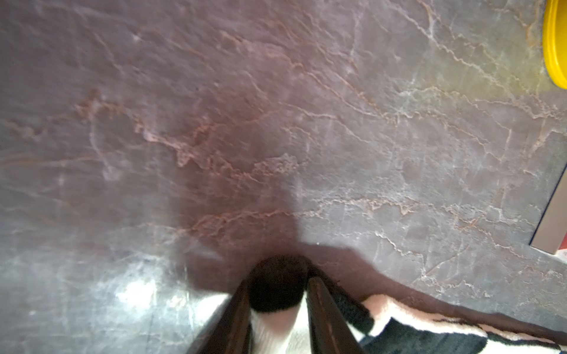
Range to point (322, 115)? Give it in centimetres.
9.6
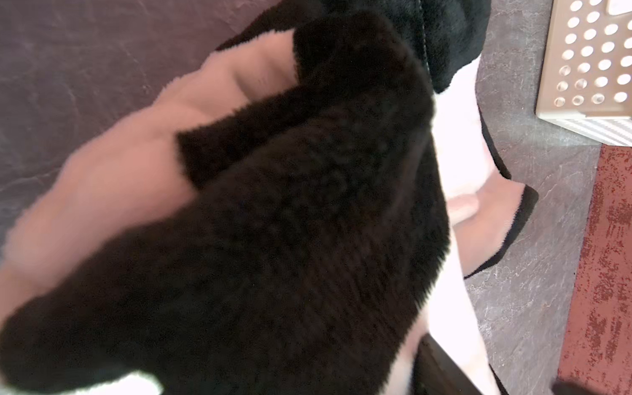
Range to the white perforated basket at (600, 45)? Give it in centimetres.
26.3
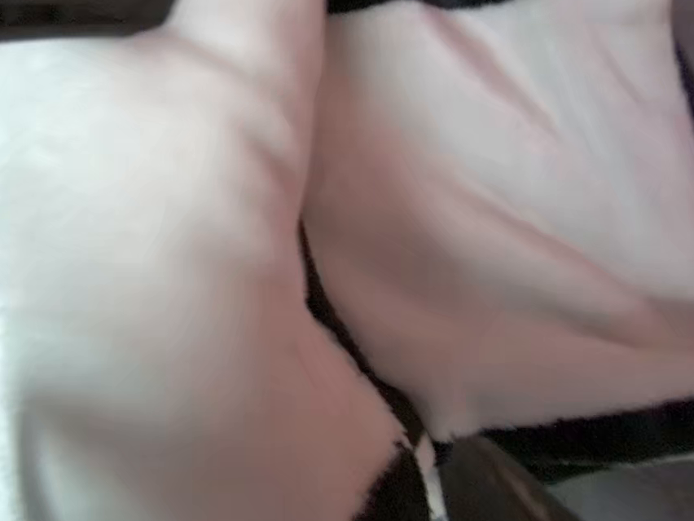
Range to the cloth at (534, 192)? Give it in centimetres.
20.5
